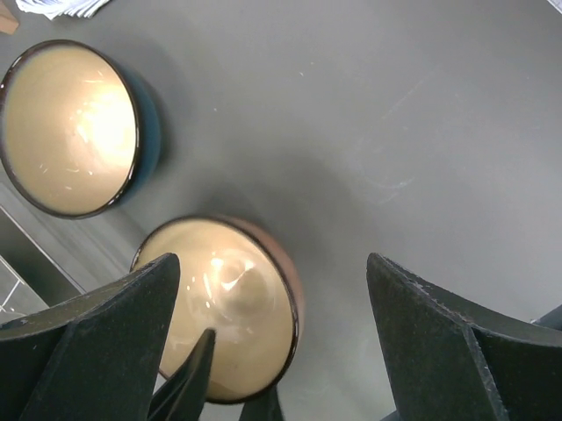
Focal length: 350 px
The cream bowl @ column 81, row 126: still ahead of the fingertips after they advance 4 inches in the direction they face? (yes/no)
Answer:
yes
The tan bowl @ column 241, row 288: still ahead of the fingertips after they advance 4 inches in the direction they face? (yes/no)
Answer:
no
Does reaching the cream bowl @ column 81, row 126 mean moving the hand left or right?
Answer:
Left for the cream bowl @ column 81, row 126.
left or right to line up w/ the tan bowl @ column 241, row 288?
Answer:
Pretty sure it's left.
